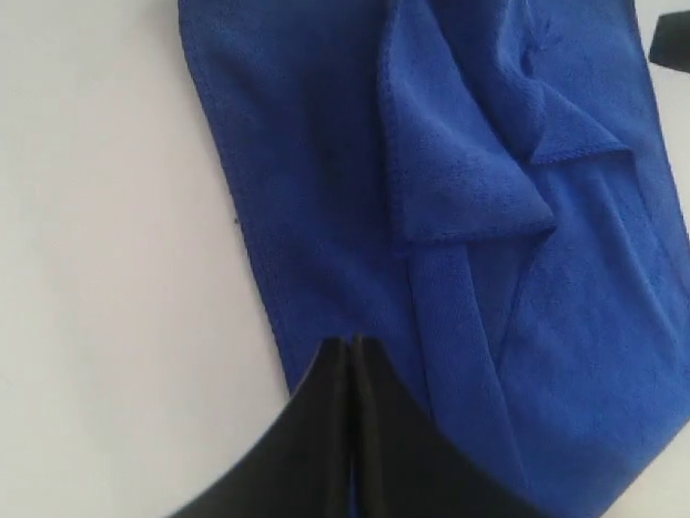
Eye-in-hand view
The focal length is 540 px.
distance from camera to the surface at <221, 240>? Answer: Around 225 mm.
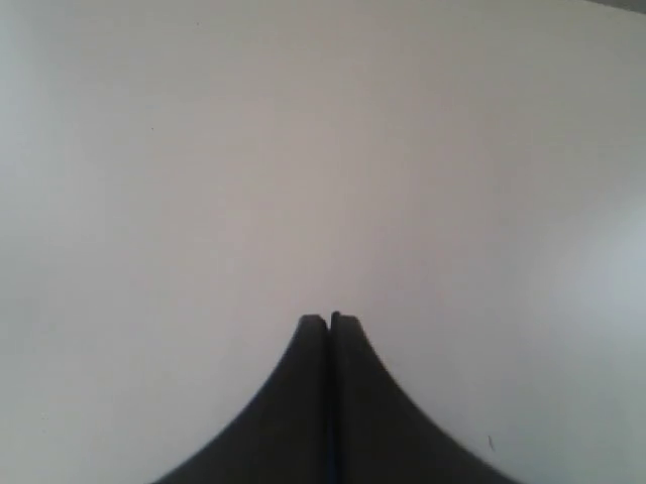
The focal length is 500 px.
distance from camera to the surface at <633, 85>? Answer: Around 381 mm.
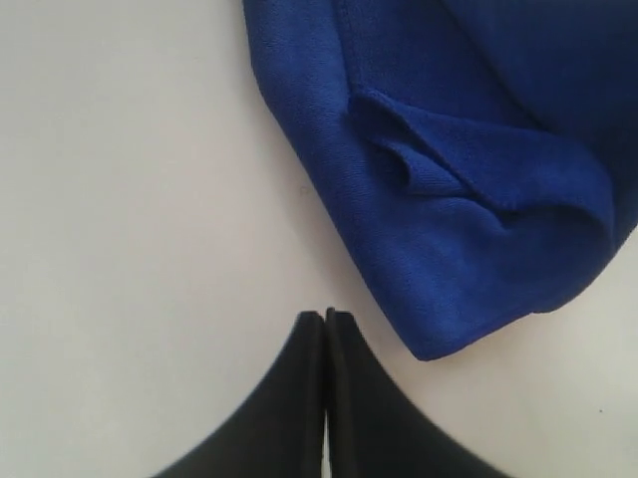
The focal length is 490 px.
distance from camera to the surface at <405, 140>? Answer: Around 261 mm.
